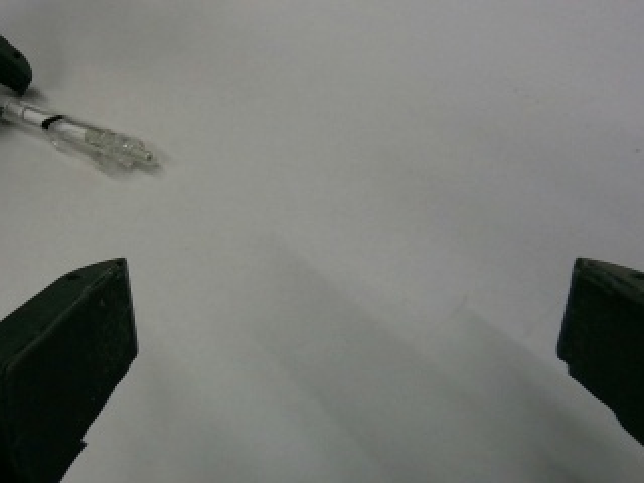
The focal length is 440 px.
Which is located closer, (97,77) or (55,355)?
(55,355)

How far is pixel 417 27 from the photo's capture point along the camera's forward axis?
0.648 ft

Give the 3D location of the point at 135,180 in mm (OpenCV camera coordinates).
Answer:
(-77, -25, 177)

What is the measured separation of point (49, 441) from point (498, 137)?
6.15 inches

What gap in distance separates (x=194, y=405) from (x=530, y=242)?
0.11m

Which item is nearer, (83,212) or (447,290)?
(447,290)

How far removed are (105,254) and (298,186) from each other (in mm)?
77

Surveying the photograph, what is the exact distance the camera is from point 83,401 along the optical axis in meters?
0.07

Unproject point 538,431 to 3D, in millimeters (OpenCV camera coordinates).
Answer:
(54, 48, 111)

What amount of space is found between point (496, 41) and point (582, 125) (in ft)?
0.18

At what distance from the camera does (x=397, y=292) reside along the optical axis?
13.5 centimetres

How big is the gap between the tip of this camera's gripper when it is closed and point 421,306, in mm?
34

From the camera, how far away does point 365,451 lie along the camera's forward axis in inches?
4.49

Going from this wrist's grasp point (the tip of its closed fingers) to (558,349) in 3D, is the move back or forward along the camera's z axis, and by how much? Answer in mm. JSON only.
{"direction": "back", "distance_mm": 22}

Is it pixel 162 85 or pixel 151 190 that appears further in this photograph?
pixel 162 85

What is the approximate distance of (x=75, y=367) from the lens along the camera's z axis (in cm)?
6.8

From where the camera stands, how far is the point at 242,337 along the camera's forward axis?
135 millimetres

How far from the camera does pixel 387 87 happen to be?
0.594 feet

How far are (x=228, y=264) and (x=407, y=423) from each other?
76 mm

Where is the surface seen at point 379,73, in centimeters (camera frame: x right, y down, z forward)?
(2.4, -7.1, 18.6)

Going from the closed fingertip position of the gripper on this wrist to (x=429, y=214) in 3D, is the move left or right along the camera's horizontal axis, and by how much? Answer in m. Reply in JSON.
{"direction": "right", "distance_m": 0.031}

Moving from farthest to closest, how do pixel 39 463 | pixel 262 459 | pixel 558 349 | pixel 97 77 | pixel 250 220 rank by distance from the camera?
pixel 97 77, pixel 250 220, pixel 262 459, pixel 558 349, pixel 39 463

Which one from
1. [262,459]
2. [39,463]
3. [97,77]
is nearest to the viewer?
[39,463]

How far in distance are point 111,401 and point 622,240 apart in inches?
6.35

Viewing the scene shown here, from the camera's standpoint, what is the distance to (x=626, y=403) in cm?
7.7

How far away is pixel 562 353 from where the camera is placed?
0.09 m

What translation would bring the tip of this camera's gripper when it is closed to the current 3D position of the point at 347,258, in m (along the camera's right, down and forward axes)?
(0.004, -0.001, 0.031)
